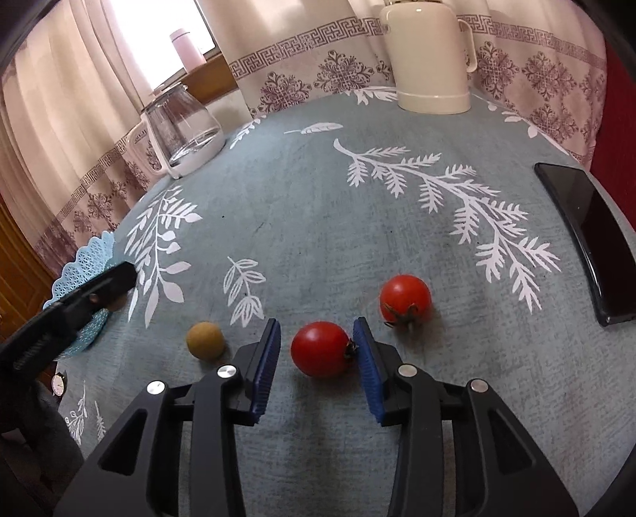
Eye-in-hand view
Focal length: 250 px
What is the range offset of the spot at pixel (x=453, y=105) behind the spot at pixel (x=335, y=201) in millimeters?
55 mm.
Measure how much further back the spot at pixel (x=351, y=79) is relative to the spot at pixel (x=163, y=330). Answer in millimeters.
280 mm.
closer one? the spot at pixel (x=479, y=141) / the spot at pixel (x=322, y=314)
The spot at pixel (x=322, y=314).
